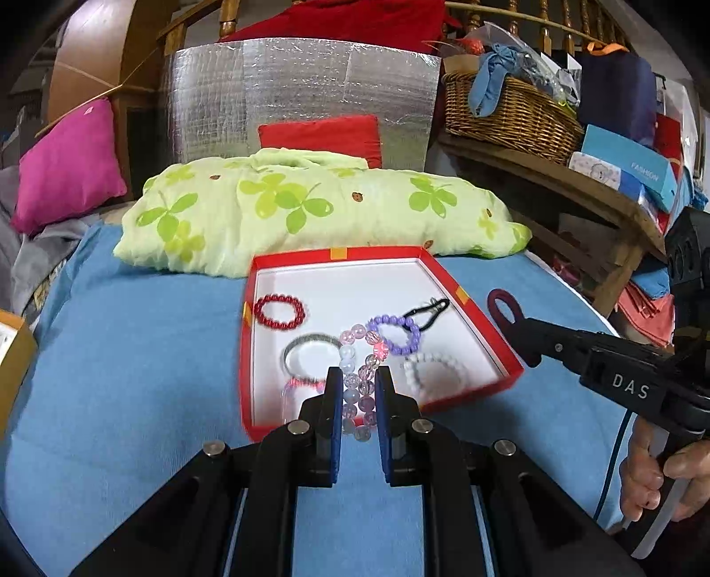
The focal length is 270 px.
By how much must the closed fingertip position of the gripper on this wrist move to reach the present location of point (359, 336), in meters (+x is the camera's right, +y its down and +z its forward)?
(0.003, -0.019, 0.007)

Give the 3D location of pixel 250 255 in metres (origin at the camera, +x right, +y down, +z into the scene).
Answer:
(-0.153, -0.072, 0.373)

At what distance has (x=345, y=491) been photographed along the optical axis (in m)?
0.168

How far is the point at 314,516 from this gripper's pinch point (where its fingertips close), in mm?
121

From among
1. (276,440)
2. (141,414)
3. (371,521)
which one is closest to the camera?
(276,440)

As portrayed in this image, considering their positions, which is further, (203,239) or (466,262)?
(466,262)

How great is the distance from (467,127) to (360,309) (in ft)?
2.272

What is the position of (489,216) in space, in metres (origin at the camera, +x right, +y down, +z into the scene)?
(0.270, -0.176, 0.480)

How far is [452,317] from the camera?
1.095 ft

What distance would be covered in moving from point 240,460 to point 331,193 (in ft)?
1.316

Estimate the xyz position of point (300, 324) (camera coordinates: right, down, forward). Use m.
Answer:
(-0.061, 0.023, 0.302)

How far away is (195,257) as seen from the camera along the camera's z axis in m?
0.350

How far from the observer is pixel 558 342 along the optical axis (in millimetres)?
127

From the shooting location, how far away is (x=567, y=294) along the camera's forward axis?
0.434 meters

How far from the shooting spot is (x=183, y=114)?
634 millimetres

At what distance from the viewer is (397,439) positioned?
0.245 feet

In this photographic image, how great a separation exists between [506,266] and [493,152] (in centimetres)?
41.4

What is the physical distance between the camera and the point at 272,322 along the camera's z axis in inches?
11.55

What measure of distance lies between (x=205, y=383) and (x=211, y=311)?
0.114 meters

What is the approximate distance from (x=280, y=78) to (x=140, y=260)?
78.3 centimetres

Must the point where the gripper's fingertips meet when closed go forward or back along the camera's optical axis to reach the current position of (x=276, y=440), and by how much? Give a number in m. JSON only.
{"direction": "back", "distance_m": 0.059}

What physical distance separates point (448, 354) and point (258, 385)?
0.199 m

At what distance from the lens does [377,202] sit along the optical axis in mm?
414

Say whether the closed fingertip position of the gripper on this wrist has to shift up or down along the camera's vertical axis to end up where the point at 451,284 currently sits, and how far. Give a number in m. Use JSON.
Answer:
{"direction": "up", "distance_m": 0.062}

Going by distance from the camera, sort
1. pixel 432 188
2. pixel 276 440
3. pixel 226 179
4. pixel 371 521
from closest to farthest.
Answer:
pixel 276 440
pixel 371 521
pixel 226 179
pixel 432 188

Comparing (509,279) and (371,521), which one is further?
(509,279)
